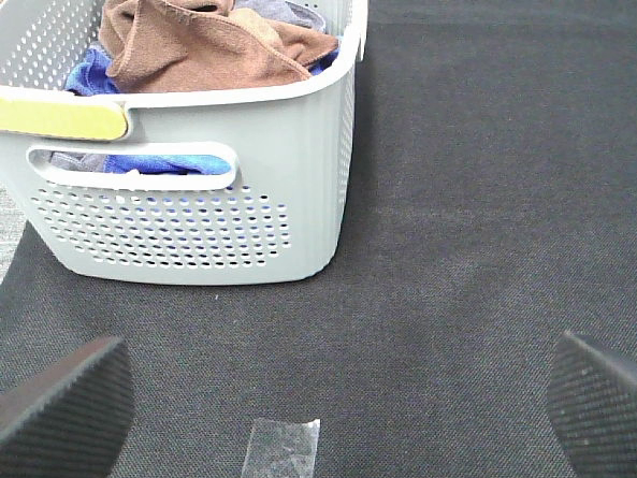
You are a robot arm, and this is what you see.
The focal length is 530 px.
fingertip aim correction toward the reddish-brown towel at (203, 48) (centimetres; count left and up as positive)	(+11.3, +5.9)
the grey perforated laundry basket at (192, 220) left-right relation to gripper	left
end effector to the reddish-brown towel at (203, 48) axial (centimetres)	38.5
